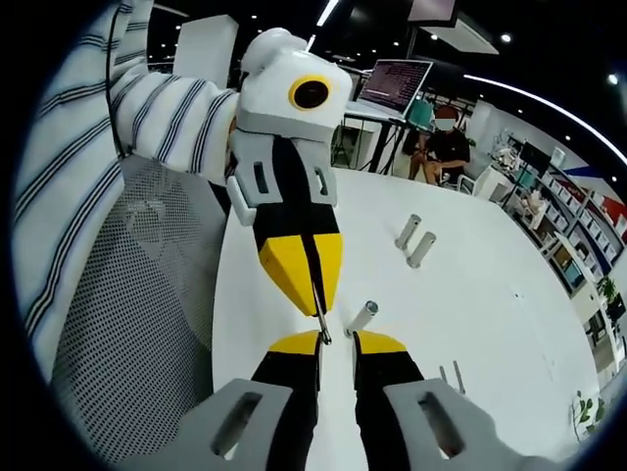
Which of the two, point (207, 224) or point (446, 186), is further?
point (446, 186)

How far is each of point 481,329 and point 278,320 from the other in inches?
12.16

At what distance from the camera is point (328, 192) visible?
0.143 metres

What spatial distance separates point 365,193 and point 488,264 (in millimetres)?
347

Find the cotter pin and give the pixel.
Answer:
[319, 317]

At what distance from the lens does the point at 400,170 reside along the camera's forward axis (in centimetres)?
217.8

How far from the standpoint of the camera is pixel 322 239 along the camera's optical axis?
4.94 inches

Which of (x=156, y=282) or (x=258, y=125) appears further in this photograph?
(x=156, y=282)

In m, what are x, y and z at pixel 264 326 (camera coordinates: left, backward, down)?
(0.067, -0.202, 0.092)

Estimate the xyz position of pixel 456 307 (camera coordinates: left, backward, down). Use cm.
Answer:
(-20.4, -27.1, 10.6)

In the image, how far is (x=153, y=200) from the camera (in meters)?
0.160

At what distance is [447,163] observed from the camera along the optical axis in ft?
5.644

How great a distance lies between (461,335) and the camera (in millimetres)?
233

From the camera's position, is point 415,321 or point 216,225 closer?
point 415,321

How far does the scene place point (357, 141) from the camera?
6.842 feet

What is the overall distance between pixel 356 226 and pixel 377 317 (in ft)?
0.585

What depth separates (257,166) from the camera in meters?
0.122

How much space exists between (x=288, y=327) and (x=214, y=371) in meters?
0.095
